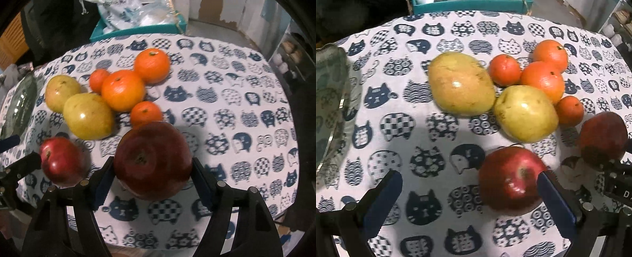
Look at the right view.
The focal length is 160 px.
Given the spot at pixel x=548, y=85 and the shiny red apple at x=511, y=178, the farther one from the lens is the spot at pixel x=548, y=85.
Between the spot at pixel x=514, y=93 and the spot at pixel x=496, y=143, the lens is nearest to the spot at pixel x=514, y=93.
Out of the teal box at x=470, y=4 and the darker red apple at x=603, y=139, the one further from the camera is the teal box.
